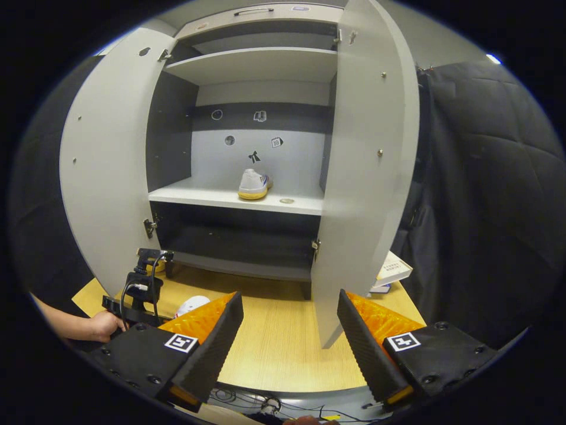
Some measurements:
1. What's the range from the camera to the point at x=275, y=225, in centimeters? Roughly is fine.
73 centimeters
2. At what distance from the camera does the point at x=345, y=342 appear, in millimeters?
335 millimeters
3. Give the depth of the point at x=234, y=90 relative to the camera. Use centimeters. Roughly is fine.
53 centimeters
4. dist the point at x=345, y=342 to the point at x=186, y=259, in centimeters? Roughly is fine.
49 centimeters
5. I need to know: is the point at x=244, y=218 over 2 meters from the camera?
no
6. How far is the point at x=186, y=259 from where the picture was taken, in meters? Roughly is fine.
0.46 meters
